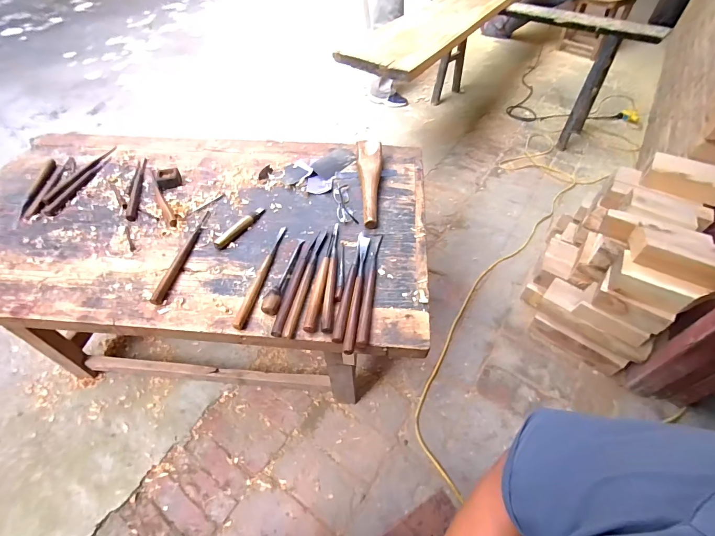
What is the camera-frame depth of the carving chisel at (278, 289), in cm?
62.6
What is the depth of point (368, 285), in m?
0.595
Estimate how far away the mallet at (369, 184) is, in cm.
78.0
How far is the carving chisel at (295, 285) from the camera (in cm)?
61.6
